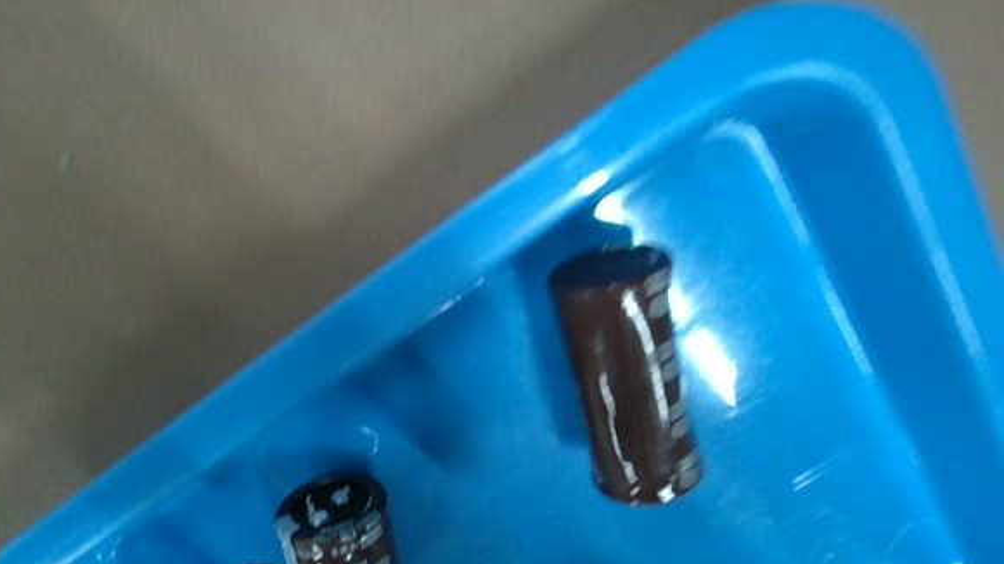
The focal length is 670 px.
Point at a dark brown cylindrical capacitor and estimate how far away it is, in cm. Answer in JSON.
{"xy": [610, 293], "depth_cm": 14.6}
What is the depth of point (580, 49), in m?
0.154
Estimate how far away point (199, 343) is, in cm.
17.6
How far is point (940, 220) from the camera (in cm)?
14.2
